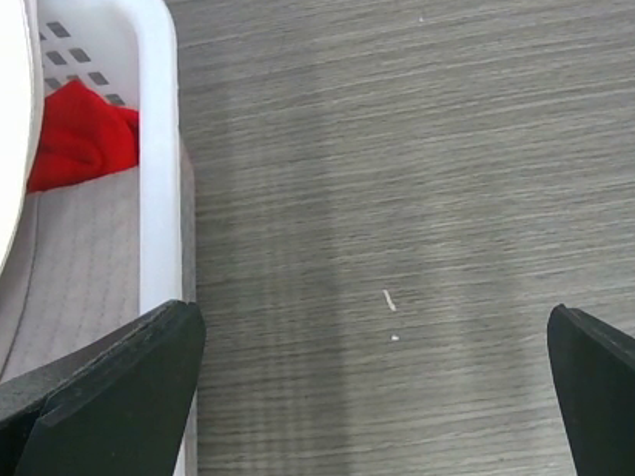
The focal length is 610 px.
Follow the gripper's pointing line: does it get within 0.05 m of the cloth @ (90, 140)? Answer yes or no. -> no
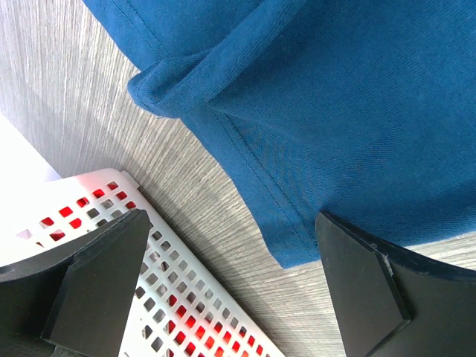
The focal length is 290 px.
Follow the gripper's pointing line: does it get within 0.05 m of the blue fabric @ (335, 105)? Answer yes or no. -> no
